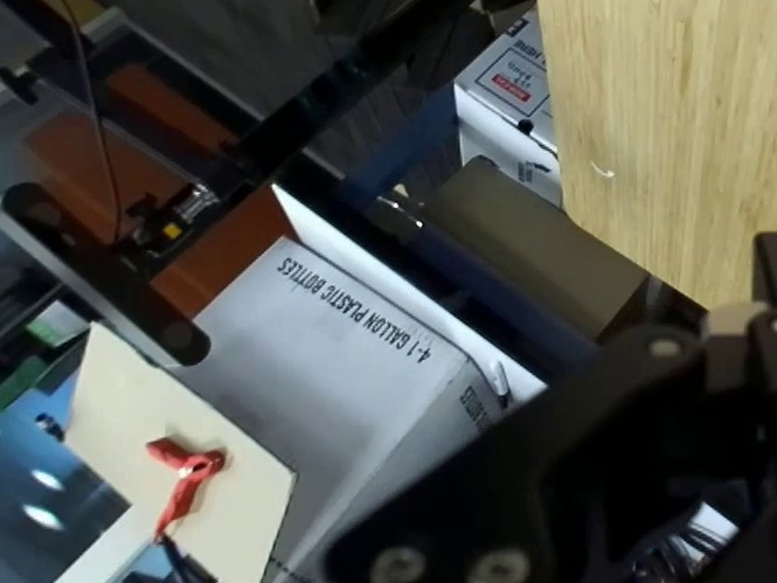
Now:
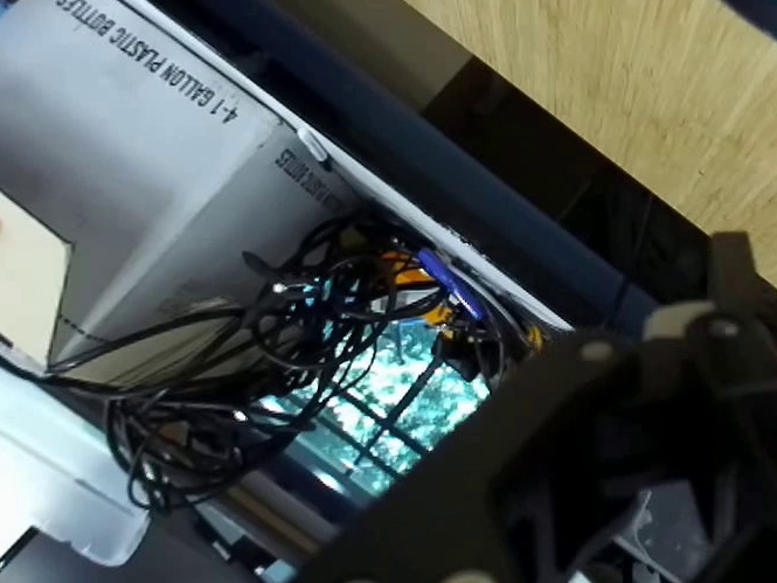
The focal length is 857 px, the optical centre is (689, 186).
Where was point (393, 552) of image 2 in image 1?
on the gripper
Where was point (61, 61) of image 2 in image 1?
[280, 318]
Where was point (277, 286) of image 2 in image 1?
hidden
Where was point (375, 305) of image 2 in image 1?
hidden
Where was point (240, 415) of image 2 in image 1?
out of view
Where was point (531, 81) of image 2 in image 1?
[713, 290]
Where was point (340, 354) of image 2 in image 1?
out of view
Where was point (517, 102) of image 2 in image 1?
hidden
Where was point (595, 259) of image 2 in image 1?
hidden
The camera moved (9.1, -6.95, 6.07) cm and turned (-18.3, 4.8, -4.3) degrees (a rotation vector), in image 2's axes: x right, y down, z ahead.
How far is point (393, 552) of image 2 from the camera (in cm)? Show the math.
In image 1: it moves with the camera, so can't triangulate
Depth by eye ≈ 8.3 cm
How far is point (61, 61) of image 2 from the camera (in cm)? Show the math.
In image 1: (280, 318)
Lens distortion: small
Corrected for the turn = (280, 318) rotated by (18.3, -4.8, 4.3) degrees = (185, 6)
Disparity in x = 185 - 61 = 124 px
Pixels from centre = 185 - 689 = -504 px
Depth = (focal length × move right - pixels from centre × move ahead) / disparity = (857 × 9.1 - (-504) × 6.07) / 124 = (7798.7 - (-3059.28)) / 124 = 10857.98 / 124 = 87.6 cm
